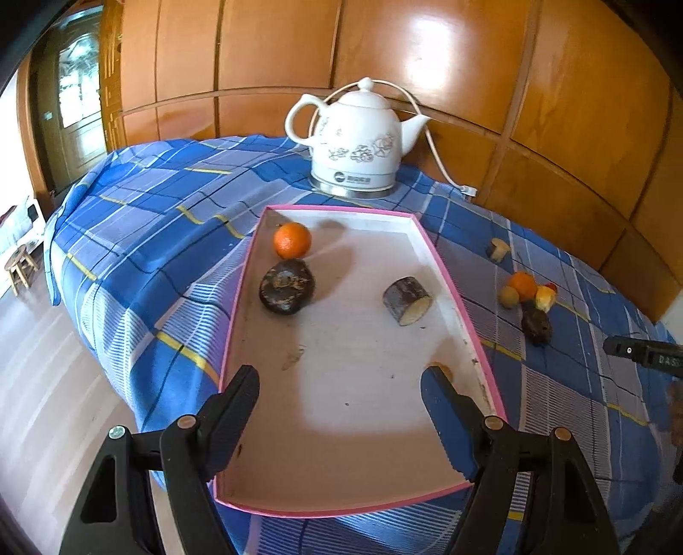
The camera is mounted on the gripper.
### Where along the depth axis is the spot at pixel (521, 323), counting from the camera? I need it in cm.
25.6 centimeters

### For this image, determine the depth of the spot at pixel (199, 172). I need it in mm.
439 millimeters

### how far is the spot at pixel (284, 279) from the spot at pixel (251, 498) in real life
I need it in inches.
6.5 inches

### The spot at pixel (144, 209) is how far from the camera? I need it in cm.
33.9 centimeters

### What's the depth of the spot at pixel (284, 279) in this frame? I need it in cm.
21.2 centimeters

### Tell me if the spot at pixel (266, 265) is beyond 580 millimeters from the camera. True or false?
false

